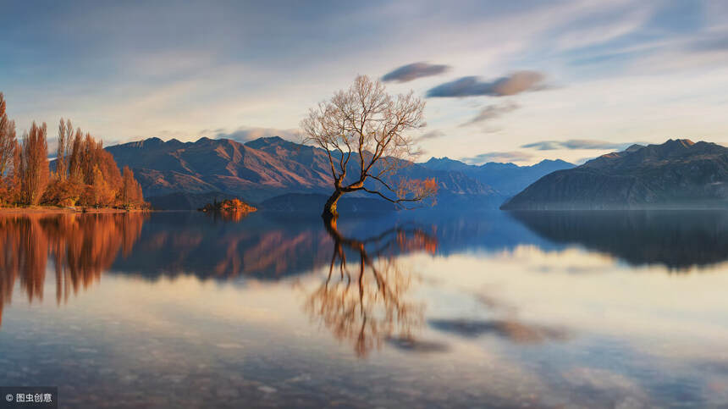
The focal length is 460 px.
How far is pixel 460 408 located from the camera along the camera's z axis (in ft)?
15.9

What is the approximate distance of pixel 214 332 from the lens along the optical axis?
7.61 m

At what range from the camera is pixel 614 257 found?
20031 mm

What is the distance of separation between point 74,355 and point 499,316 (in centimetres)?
721

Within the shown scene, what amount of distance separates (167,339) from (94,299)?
4.02m

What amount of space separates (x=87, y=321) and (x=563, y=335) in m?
8.18

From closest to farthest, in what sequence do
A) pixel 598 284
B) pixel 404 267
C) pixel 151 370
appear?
pixel 151 370, pixel 598 284, pixel 404 267

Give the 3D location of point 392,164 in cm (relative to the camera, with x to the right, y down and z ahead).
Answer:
(317, -445, 5203)

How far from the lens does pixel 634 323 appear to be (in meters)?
8.62

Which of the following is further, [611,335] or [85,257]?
[85,257]

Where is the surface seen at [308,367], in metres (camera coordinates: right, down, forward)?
(-0.71, 2.07, 5.93)

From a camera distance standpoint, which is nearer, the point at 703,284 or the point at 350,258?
the point at 703,284

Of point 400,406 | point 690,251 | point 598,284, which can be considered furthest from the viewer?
point 690,251

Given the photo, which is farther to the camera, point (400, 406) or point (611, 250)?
point (611, 250)

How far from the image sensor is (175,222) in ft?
176

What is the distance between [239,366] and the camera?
235 inches

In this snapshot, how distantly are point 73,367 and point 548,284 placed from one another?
1161cm

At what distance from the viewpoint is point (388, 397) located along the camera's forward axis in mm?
5051

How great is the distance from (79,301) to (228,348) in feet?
16.4

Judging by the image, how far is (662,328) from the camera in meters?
8.23

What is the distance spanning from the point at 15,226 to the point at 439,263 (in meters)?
35.7

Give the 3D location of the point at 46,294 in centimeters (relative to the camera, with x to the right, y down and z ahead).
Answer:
(-709, 201, 1040)

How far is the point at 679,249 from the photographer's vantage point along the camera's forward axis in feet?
76.7
